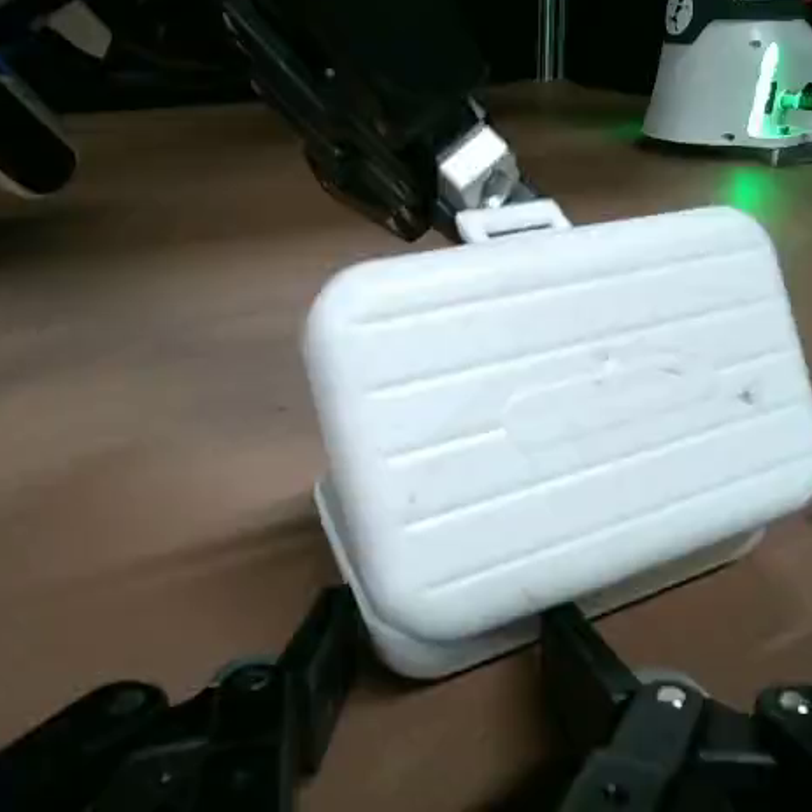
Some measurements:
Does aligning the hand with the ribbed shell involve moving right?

Yes.

